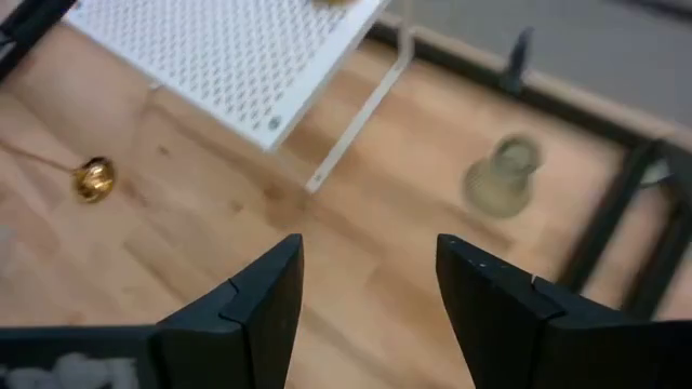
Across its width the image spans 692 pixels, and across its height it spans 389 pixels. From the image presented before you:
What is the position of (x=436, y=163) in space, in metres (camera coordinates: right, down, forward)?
(0.104, -0.035, 0.396)

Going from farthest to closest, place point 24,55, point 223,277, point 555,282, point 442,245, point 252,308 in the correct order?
point 24,55, point 223,277, point 555,282, point 442,245, point 252,308

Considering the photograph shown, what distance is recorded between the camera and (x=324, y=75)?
0.960 ft

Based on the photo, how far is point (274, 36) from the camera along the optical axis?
1.039 ft

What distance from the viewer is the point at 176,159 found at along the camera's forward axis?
464mm

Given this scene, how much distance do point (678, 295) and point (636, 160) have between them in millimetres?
125

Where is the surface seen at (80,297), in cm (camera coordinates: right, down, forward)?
(-32.9, 12.9, 43.0)

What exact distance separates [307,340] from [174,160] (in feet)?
0.957

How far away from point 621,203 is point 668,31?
1261mm

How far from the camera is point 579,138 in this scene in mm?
369

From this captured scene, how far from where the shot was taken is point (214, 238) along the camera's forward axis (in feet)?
1.376

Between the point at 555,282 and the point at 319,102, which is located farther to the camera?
the point at 319,102

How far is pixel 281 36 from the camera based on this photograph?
1.033 ft

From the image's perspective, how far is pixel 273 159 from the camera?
1.434ft

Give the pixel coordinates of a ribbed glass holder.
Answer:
(502, 172)

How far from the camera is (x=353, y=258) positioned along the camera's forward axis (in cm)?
38.2

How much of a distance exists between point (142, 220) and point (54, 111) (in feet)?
0.861

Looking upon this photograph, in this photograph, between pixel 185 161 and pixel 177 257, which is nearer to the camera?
pixel 177 257
